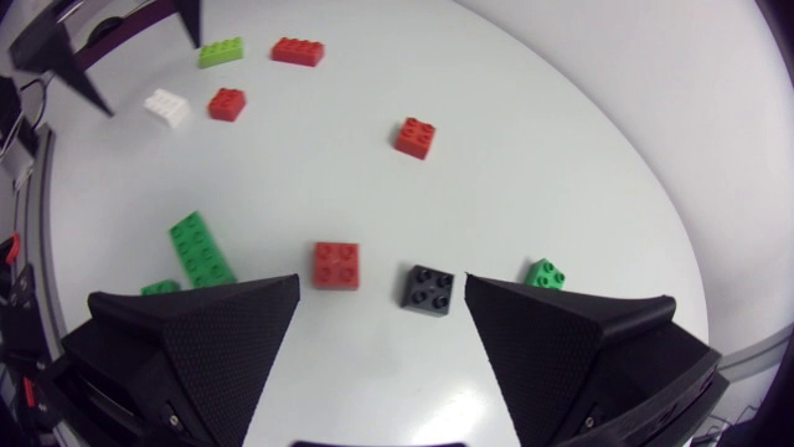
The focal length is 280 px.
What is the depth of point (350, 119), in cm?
28.0
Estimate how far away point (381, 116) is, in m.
0.29
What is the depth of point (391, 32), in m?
0.39
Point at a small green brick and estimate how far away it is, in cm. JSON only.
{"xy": [544, 273], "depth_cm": 21.5}
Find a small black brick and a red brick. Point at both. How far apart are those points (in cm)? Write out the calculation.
Small black brick: pixel (432, 289), depth ≈ 19.4 cm
Red brick: pixel (335, 263), depth ≈ 19.0 cm
Gap across the image ≈ 7.0 cm
Depth gap = 19.4 − 19.0 = 0.4 cm
Straight-line distance = √(gap across the image² + depth gap²) = √(7.0² + 0.4²) = 7.0 cm
